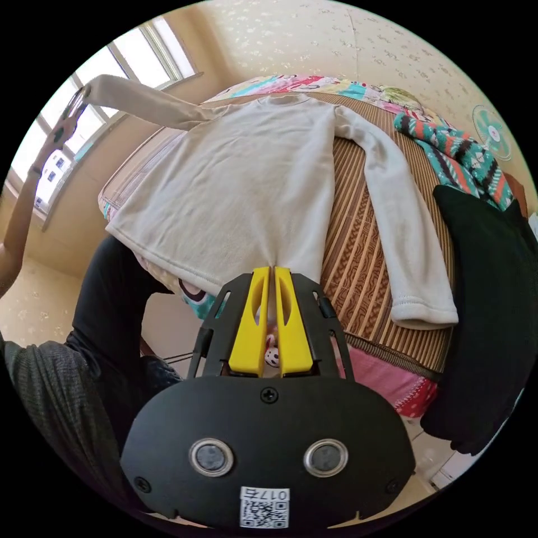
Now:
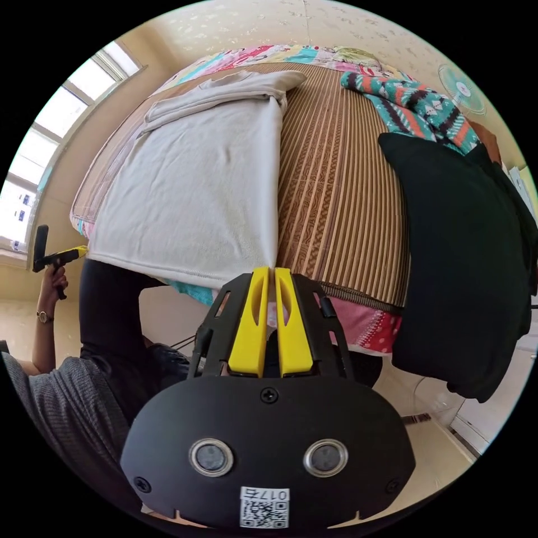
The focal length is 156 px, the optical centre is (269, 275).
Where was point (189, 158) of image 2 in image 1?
[239, 162]
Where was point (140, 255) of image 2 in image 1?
[162, 246]
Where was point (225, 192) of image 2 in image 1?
[272, 206]
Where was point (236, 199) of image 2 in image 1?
[283, 216]
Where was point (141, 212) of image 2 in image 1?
[174, 202]
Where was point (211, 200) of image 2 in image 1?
[255, 211]
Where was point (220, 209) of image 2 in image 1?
[263, 223]
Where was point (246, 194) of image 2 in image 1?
[294, 214]
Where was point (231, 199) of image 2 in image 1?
[276, 215]
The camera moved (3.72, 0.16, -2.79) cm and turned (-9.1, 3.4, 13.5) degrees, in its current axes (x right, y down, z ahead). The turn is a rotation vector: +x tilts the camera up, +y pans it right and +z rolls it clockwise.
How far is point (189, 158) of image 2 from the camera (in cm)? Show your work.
Same point in image 1: (239, 162)
Lens distortion: too large to triangulate
Estimated depth ~ 26.2 cm
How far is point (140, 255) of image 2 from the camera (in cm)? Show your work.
Same point in image 1: (162, 246)
Lens distortion: too large to triangulate
Estimated depth ~ 25.1 cm
